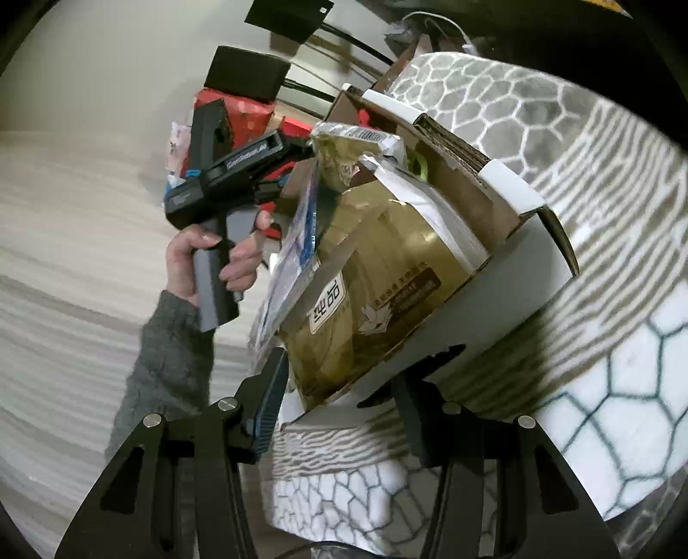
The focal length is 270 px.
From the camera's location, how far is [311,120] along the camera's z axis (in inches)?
28.62

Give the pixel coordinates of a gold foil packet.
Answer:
[379,275]

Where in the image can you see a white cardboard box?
[520, 275]

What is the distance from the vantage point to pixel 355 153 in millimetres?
135

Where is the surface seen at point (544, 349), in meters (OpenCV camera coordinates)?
(0.090, 0.028, 0.088)

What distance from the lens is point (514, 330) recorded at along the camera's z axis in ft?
0.337

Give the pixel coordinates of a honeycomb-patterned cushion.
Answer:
(602, 181)

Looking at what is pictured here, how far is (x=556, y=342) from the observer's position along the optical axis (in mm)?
83

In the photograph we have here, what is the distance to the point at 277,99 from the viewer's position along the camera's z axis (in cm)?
75.7

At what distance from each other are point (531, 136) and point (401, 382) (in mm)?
153

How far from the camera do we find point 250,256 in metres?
0.231

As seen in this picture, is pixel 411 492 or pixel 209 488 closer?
pixel 209 488

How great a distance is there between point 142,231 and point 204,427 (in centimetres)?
77.9

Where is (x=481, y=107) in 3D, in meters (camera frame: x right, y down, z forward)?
(0.103, -0.129, 0.138)

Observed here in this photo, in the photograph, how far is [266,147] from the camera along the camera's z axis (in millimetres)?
171

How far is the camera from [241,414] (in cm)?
7.4

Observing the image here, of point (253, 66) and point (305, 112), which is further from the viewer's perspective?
point (305, 112)

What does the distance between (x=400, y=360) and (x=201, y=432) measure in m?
0.072

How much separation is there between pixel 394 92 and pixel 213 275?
11.18 inches
